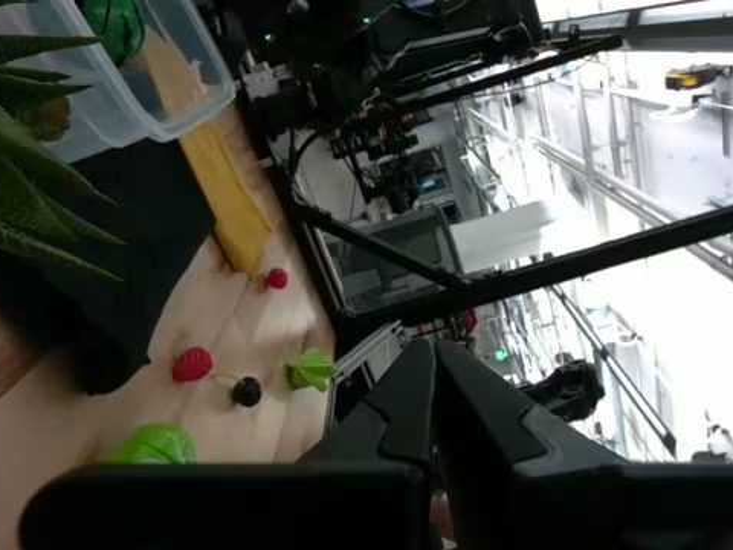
[request] Seen from the camera, which is farther off, the surface at (229, 194) or the surface at (49, 185)?
[reply] the surface at (229, 194)
[request] Measure the surface at (49, 185) to the surface at (713, 153), straight line. Answer in m.
[reply] about 4.249 m
[request] Which is further off, the surface at (704, 142) or the surface at (209, 234)?
[reply] the surface at (704, 142)
[request] Looking at this photo, what's the depth of the surface at (193, 286)? Answer in m.
[reply] about 0.432 m
[request] If I drew a straight line from the surface at (229, 194) to the surface at (193, 286), how long would it be? Answer in m.
[reply] about 0.150 m
[request] What's the camera depth reading for the surface at (709, 260)? Answer in m.
[reply] about 3.504 m
[request] How far back from the lens is the surface at (713, 153)? Answer in m.
[reply] about 3.405 m
